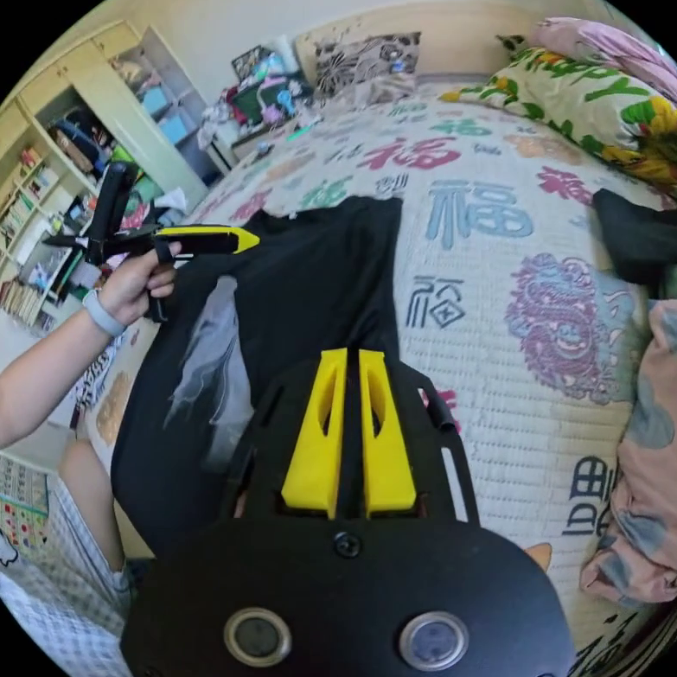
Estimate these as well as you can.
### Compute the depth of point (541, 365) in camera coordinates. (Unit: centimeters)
17.0 cm.

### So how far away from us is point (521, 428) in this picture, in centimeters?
15.5 cm.

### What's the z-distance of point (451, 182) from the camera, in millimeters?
328 mm.

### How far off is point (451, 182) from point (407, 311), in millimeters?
269 mm.

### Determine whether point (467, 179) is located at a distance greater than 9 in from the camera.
Yes.

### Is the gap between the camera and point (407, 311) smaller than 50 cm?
Yes.

